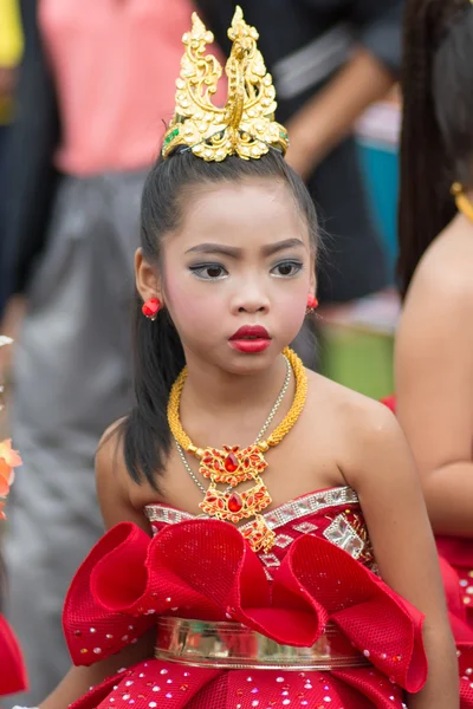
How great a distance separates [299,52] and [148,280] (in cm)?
277

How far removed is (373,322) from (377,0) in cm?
319

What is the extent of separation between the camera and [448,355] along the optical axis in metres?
6.75

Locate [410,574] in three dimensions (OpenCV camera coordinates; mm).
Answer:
(278, 352, 5812)

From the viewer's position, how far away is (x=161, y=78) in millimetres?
9203

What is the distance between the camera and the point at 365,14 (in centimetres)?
885

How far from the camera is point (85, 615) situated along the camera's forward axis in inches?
238

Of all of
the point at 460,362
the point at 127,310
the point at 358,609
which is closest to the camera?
the point at 358,609

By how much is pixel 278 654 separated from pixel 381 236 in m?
3.91

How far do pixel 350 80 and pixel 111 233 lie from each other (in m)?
0.82

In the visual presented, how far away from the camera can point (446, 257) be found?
6.89 meters

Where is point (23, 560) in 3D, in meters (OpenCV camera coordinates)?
(-0.58, 0.56, 9.92)

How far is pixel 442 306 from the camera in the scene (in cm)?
676

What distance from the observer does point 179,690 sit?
5742 millimetres

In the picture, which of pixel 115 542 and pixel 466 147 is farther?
pixel 466 147

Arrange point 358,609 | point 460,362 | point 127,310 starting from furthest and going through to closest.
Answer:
point 127,310 → point 460,362 → point 358,609

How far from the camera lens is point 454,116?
7133 mm

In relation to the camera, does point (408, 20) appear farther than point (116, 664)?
Yes

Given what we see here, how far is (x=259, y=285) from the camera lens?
560cm

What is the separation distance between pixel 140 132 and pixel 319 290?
1019 millimetres

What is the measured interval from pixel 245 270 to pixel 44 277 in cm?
406

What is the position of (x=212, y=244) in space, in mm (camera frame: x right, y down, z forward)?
(-38, -172, 5656)

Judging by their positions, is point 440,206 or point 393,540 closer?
point 393,540
